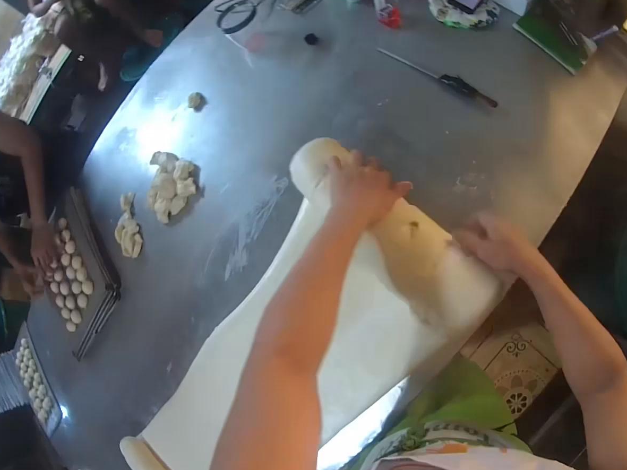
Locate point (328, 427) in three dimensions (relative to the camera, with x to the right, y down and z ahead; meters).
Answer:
(0.016, 0.372, 0.553)

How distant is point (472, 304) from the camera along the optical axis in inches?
16.54

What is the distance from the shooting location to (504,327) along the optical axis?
1.220m

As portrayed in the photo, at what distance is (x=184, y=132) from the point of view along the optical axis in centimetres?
77.3

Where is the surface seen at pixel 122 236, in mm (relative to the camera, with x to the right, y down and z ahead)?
(-507, 2, 755)

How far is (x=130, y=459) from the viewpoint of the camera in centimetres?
64.7

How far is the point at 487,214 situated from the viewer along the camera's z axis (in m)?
0.513

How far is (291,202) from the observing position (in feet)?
2.170

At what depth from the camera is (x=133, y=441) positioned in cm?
68.5

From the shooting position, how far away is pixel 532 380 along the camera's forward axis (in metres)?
1.161

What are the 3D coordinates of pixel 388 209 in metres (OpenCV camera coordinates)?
(0.119, -0.040, 0.510)

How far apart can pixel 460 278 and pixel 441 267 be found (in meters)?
0.034

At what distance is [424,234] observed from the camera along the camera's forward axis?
49.2cm
